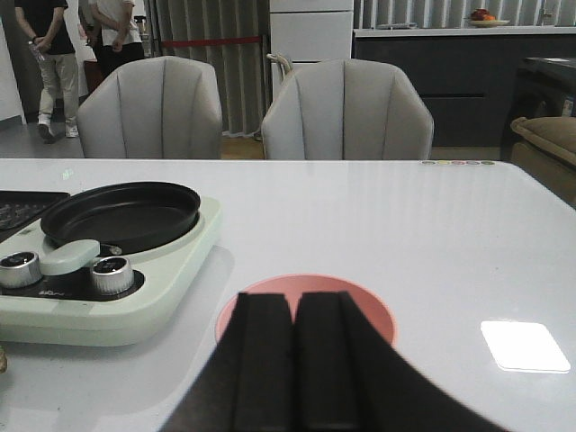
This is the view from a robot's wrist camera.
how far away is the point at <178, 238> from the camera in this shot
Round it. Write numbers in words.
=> Forty-five centimetres.
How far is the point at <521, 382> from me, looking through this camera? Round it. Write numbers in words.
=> Thirty-five centimetres.
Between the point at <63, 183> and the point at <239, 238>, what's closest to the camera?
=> The point at <239, 238>.
